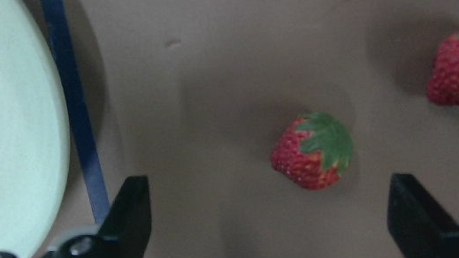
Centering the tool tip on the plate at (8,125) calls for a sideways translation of 116 mm left.
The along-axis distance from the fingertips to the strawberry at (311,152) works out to 14 mm.
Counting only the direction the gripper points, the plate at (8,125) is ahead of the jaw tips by 29 mm.
